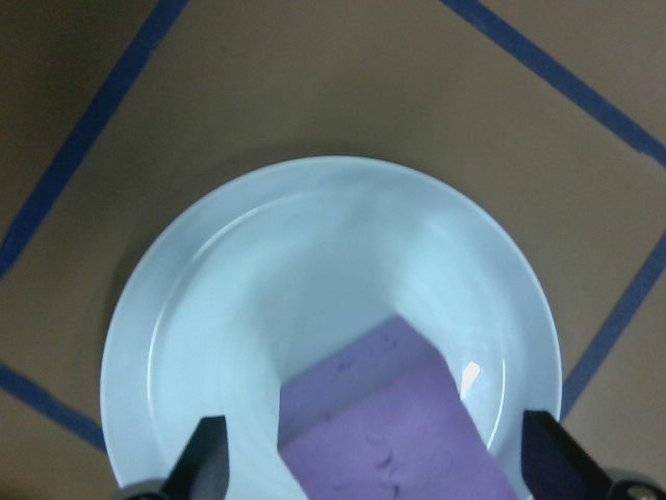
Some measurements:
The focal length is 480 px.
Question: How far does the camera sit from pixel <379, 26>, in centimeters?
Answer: 20.9 centimeters

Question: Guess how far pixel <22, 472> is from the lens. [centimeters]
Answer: 21.5 centimeters

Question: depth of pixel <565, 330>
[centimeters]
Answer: 22.4 centimeters

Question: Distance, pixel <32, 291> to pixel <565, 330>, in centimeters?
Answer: 24.1 centimeters

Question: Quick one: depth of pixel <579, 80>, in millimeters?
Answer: 217 millimeters

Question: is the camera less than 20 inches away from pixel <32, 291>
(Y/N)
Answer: Y

